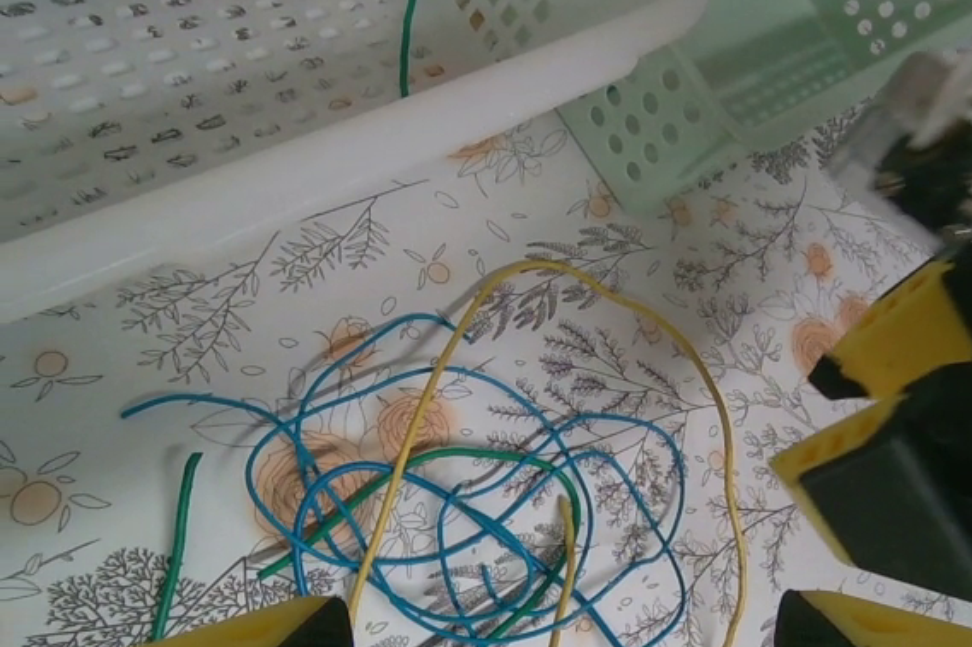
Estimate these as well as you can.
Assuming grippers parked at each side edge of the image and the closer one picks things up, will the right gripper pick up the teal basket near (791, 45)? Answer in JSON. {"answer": "yes"}
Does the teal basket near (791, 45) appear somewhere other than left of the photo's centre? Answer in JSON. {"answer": "yes"}
